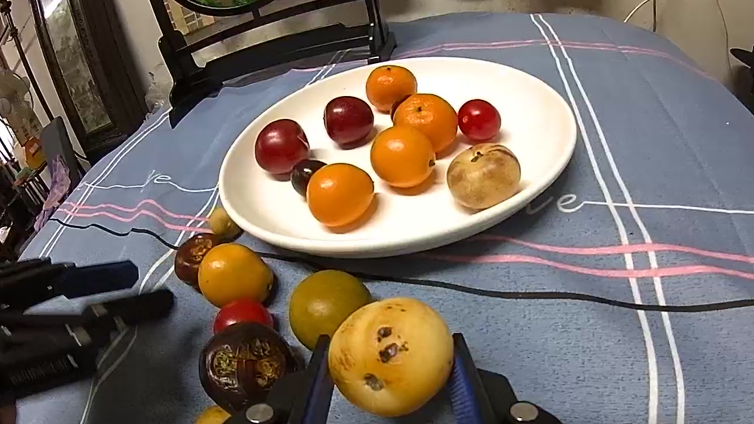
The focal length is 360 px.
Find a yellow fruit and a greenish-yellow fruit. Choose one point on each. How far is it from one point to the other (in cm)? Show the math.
Yellow fruit: at (390, 358), depth ≈ 9.7 cm
Greenish-yellow fruit: at (325, 297), depth ≈ 14.6 cm
Gap in the image plane ≈ 2.9 cm
Depth gap = 14.6 - 9.7 = 4.9 cm
Distance = √(gap in the image plane² + depth gap²) = √(2.9² + 4.9²) = 5.7 cm
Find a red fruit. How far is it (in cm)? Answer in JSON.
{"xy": [282, 144], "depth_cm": 23.8}
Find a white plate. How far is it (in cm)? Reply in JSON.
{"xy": [539, 129], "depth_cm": 22.7}
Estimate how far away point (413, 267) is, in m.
0.18
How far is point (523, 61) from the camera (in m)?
0.33
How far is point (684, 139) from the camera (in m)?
0.20
